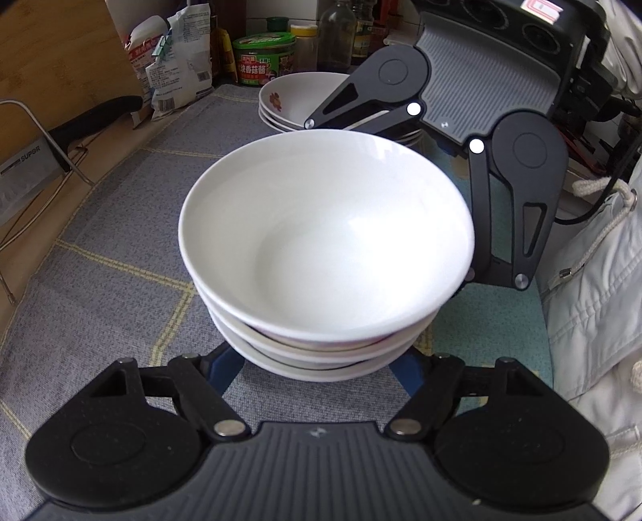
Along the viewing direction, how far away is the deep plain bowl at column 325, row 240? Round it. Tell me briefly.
Somewhere near 0.15 m.
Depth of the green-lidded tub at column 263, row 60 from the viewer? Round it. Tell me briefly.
Close to 0.37 m.
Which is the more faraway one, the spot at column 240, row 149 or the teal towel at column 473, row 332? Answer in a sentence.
The teal towel at column 473, row 332, it's more distant.
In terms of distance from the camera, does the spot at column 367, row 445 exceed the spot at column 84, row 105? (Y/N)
N
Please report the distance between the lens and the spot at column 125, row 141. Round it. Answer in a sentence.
I'd say 0.30 m.
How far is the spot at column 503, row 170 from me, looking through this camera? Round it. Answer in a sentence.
The spot at column 503, row 170 sits about 0.11 m away.
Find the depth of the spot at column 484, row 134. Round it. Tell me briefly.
About 0.12 m.
